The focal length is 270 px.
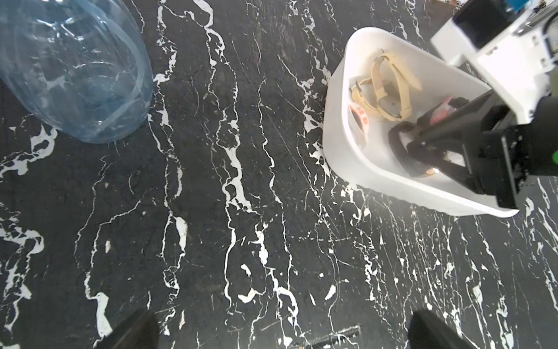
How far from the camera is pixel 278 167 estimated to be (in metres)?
0.27

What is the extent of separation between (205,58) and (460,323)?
1.277 feet

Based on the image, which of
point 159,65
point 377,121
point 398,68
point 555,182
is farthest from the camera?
point 555,182

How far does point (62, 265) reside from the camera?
196 millimetres

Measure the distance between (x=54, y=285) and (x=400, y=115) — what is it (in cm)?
34.2

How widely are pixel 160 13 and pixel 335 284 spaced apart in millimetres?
313

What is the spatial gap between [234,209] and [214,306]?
76 mm

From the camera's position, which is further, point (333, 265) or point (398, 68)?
point (398, 68)

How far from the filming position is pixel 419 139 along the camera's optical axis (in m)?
0.28

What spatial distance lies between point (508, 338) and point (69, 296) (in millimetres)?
448

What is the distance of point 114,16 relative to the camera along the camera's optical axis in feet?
0.52

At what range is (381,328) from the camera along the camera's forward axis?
262 millimetres

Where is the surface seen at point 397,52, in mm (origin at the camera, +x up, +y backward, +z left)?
(128, -293, -132)

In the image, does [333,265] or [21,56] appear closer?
[21,56]

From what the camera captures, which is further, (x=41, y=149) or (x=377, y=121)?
(x=377, y=121)

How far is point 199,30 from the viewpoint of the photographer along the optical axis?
288mm

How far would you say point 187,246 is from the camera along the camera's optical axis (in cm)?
22.6

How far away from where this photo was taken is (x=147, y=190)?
0.747 ft

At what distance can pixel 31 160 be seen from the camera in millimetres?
207

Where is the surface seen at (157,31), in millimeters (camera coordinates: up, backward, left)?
(135, -271, 123)

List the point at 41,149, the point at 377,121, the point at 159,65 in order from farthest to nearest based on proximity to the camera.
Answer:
1. the point at 377,121
2. the point at 159,65
3. the point at 41,149

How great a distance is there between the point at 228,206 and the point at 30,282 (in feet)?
0.47

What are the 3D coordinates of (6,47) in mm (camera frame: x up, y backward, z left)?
(62, -141, 141)
